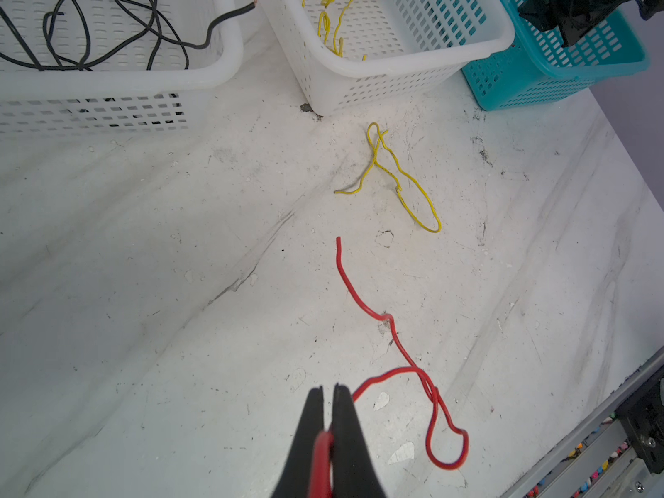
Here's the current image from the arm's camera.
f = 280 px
(1) Tell me which of the tabletop located at (111, 258) and the point at (230, 156) is more distant from the lens.
Solution: The point at (230, 156)
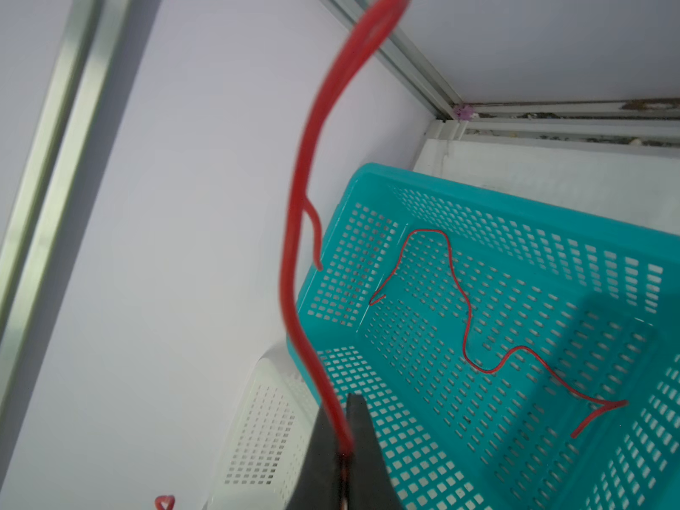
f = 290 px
(2) Tell me which of the teal basket located at (556, 212) and the point at (593, 192) is more distant from the lens.
Solution: The point at (593, 192)
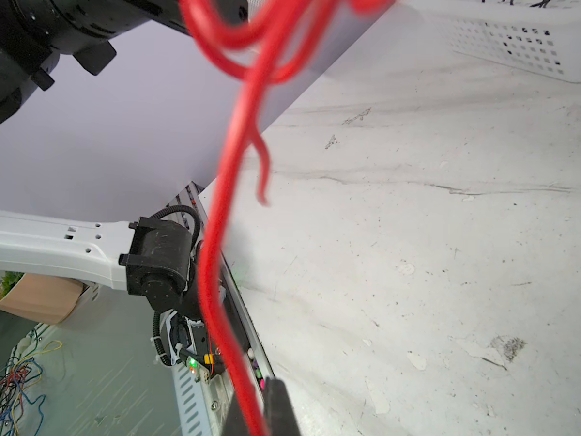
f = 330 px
(3) Tell me which of the point at (313, 132) and the point at (308, 423) is more distant from the lens.
Solution: The point at (313, 132)
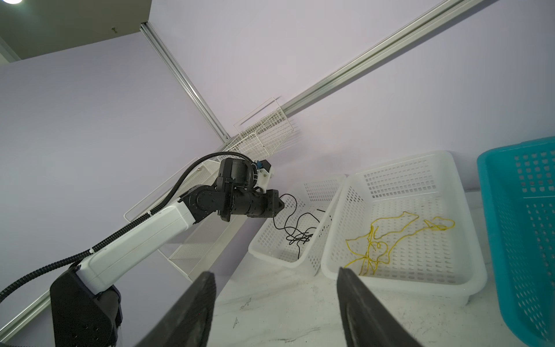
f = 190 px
(4) Tell me which of the point at (225, 246) and the point at (345, 81) is more distant from the lens.
Solution: The point at (225, 246)
